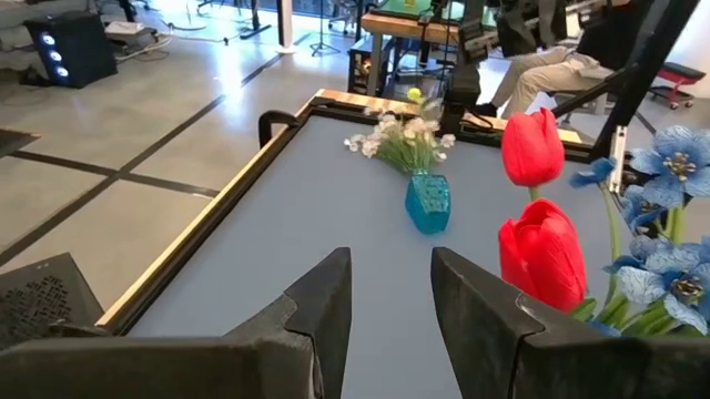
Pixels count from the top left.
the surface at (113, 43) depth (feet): 10.9
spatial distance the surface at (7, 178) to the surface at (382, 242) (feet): 7.5
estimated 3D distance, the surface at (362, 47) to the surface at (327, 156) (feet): 7.0
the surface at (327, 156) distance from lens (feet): 2.6
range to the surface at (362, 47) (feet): 8.7
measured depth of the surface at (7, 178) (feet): 6.1
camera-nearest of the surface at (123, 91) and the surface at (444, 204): surface at (444, 204)
